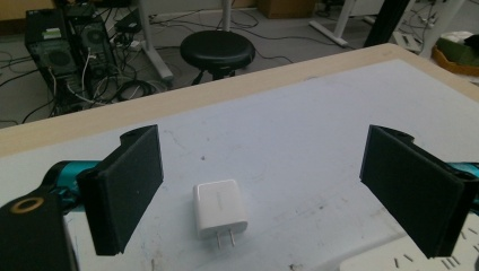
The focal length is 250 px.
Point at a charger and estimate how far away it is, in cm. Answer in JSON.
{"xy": [220, 211], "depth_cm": 22.8}
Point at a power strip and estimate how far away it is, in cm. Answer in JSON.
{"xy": [398, 256], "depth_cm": 21.3}
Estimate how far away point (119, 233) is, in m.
0.068
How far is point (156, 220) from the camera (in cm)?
24.5
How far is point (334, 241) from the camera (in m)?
0.248
